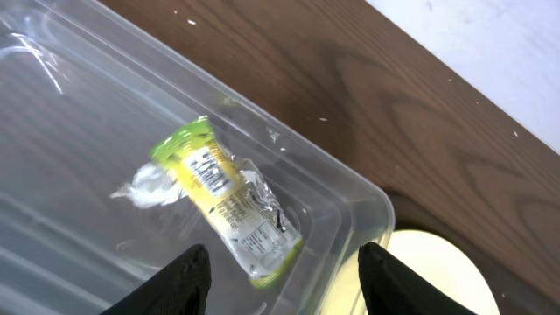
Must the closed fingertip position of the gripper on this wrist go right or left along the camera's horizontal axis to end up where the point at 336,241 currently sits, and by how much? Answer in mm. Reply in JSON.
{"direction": "right", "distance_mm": 50}

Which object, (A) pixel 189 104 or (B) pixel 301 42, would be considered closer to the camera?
(A) pixel 189 104

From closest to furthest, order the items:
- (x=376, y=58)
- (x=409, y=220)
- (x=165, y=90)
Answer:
1. (x=165, y=90)
2. (x=409, y=220)
3. (x=376, y=58)

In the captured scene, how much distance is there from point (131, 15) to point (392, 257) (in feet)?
0.966

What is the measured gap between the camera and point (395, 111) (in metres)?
0.315

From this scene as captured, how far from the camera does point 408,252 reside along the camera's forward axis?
0.264 metres

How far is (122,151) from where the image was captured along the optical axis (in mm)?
227

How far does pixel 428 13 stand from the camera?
313 mm

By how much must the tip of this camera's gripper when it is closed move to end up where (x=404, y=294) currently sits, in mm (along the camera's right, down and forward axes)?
(28, -4, -33)

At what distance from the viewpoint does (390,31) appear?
340 mm

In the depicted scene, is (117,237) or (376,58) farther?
(376,58)

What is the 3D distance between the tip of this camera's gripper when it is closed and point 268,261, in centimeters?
11.8

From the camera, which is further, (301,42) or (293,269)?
(301,42)

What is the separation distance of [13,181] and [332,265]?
25.1cm

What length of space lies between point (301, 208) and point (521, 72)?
0.289 meters

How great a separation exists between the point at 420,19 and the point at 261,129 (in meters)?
0.229

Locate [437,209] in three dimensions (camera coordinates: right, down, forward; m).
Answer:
(0.164, 0.054, 0.299)

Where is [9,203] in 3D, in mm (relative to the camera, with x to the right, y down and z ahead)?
(-192, 32, 198)

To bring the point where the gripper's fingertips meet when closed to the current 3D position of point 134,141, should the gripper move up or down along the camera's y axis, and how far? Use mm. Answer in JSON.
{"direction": "up", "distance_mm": 47}

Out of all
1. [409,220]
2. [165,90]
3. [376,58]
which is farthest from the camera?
[376,58]

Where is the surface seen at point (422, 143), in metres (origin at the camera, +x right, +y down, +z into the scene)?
(0.155, -0.016, 0.315)

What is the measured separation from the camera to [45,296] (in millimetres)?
194

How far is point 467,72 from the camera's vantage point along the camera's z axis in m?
0.343

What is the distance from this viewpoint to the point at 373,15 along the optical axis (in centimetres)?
33.9

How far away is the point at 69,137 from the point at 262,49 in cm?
18.7

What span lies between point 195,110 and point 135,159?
2.55 inches

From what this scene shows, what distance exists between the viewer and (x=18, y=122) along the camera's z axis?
0.694 feet
